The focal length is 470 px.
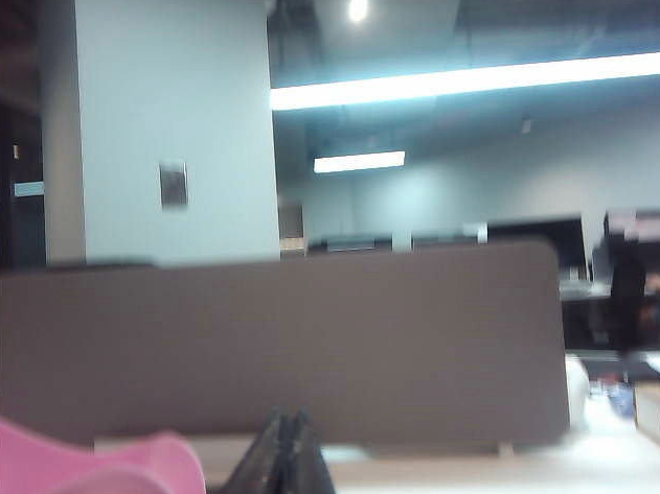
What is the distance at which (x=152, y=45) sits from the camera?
106.41 inches

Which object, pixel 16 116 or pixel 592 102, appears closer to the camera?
pixel 16 116

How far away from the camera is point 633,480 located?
666 millimetres

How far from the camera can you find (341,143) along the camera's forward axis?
245.76 inches

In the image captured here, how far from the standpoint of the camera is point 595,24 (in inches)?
174.61

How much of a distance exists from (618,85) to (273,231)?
4.261 metres

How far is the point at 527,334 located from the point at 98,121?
2.398 meters

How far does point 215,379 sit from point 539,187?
5.186m

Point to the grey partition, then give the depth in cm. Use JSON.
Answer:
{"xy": [289, 342], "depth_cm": 82.7}

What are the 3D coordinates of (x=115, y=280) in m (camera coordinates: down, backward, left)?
(0.061, -0.871, 0.388)

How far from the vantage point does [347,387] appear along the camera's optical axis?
815 mm

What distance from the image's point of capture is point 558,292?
0.788 metres

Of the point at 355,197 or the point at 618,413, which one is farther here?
the point at 355,197

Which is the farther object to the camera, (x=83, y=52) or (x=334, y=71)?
(x=334, y=71)

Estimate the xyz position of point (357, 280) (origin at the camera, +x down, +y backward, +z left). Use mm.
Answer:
(58, -822, -47)

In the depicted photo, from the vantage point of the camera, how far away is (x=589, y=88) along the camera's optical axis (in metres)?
5.153

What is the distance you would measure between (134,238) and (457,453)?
83.63 inches

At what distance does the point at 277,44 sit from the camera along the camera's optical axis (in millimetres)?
4449
